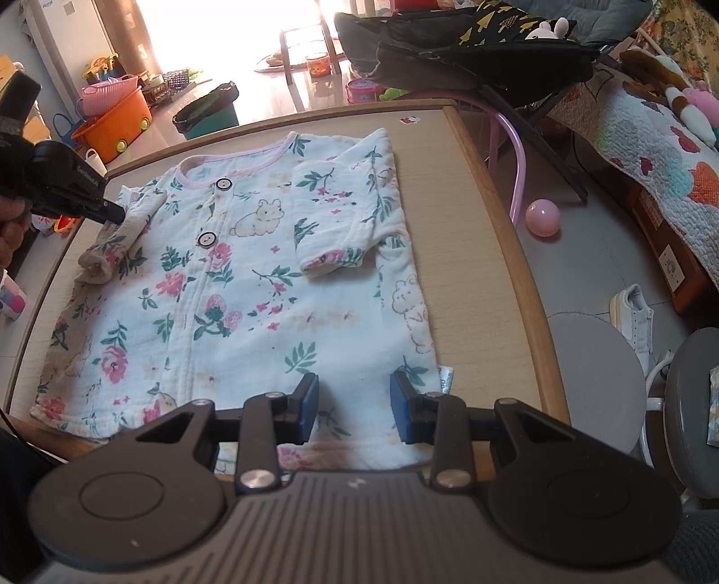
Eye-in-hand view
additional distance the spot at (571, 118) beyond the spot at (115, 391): 573 millimetres
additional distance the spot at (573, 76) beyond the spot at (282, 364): 302 millimetres
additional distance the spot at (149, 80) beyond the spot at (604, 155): 1141 millimetres
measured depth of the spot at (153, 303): 213 millimetres
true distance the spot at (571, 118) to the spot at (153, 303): 1133 millimetres
